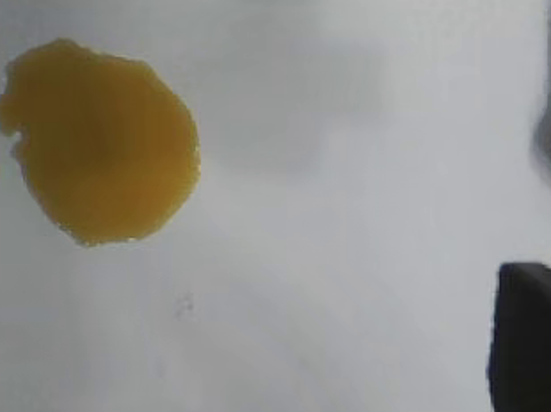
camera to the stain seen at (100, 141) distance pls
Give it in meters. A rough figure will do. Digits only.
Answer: 0.25
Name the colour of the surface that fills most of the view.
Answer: Pale greyish white
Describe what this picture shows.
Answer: A glossy, amber-brown patch with an uneven edge lies on a pale, smooth surface, with dark gripper parts showing at the right edge.
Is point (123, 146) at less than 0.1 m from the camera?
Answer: Nope
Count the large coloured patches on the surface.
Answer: There is one large coloured patch.
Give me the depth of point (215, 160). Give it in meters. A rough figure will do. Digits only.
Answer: 0.25
